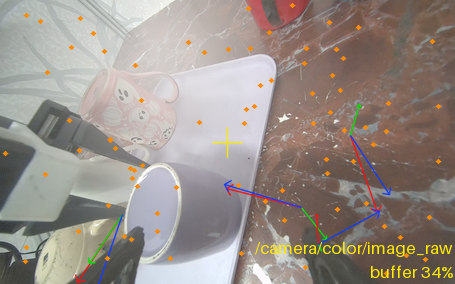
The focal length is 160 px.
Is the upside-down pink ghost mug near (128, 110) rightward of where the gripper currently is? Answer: no
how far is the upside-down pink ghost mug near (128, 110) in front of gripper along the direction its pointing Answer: about 0.162 m
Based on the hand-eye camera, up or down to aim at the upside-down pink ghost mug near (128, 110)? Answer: up
